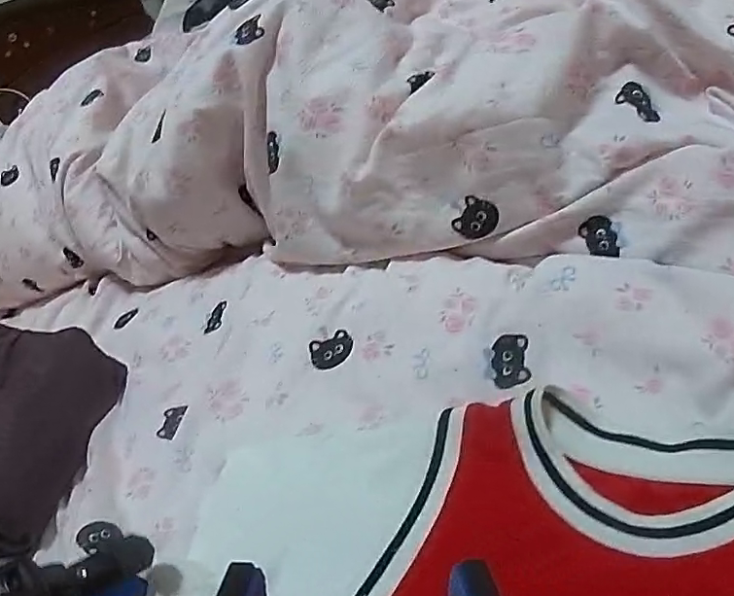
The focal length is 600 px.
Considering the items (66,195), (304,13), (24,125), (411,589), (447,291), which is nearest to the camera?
(411,589)

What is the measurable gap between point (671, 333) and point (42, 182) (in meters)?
0.689

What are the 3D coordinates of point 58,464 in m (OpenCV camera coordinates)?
(-0.233, 0.116, 0.395)

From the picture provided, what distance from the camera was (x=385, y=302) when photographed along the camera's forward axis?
39.6 centimetres

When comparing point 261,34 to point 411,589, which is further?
point 261,34

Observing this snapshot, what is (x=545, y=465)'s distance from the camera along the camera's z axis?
26.0 cm

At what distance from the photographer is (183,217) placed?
1.692ft

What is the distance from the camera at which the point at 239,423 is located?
0.388 m

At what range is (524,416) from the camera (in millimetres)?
279

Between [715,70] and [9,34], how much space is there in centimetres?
165.1

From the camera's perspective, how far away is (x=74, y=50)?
1473 mm

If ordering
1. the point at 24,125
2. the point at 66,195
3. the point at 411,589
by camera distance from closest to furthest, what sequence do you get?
the point at 411,589 → the point at 66,195 → the point at 24,125

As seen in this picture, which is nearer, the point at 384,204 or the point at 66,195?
the point at 384,204

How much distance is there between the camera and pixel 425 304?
0.380 m

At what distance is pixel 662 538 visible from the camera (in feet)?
0.699

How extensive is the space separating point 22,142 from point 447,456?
71.6cm

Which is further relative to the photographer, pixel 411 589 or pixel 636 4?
pixel 636 4

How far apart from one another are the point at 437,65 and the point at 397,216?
0.401ft

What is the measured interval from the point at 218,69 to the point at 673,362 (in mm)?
382

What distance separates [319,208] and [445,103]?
11.9cm

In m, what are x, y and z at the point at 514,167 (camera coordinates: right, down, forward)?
(0.090, -0.083, 0.357)

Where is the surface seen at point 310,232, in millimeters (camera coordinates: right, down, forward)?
(-41, -49, 444)

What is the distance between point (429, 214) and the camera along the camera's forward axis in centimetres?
39.3
